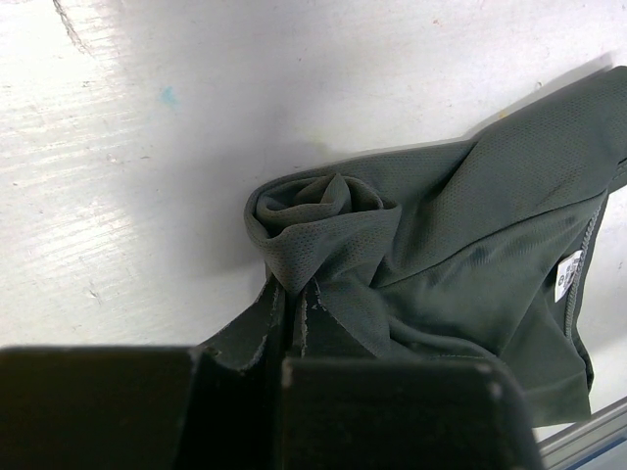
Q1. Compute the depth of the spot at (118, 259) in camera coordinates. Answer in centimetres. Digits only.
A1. 14.7

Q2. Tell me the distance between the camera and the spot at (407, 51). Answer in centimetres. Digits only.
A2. 14.8

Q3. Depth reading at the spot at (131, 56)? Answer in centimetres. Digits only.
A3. 12.0

